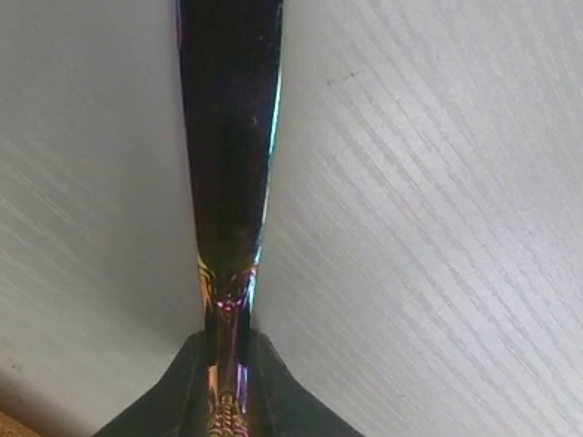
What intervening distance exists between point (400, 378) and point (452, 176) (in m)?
0.06

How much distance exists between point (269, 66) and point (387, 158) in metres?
0.03

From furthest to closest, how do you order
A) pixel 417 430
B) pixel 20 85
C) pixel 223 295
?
pixel 417 430
pixel 223 295
pixel 20 85

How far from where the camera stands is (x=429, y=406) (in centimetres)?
16.5

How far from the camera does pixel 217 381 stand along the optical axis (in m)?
0.14

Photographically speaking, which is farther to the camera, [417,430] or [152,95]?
[417,430]

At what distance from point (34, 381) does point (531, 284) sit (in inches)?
5.19

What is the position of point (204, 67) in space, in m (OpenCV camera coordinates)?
(-0.016, -0.028, 0.110)

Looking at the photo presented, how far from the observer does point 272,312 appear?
0.14m

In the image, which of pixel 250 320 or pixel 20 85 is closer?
pixel 20 85

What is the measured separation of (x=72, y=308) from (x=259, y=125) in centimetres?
6.7

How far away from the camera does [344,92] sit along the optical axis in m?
0.12

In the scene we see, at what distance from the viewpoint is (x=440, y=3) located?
112 mm

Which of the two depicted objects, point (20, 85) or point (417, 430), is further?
point (417, 430)

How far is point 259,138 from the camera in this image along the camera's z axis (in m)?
0.12

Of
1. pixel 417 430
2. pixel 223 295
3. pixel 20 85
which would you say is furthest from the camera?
pixel 417 430

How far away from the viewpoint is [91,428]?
0.527 ft

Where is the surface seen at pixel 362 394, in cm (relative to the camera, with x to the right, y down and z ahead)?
(2.0, 4.9, 16.1)

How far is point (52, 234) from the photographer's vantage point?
0.13m

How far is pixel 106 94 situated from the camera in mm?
114

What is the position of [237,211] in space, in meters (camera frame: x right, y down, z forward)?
(-0.012, -0.001, 0.126)

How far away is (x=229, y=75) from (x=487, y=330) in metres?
0.09
